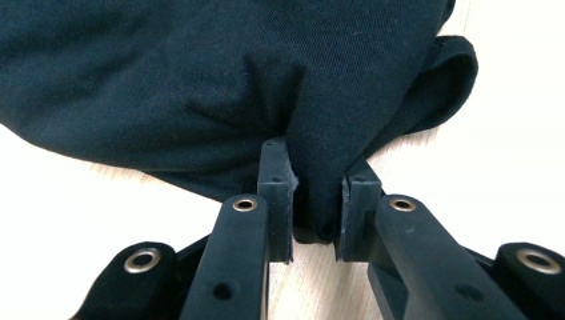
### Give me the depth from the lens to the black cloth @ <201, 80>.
9.6 cm.

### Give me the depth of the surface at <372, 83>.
8.0 cm.

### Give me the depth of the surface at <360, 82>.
7.9 cm.

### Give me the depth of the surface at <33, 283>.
12.1 cm.

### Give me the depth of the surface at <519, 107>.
11.1 cm.

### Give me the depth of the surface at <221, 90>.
9.2 cm.

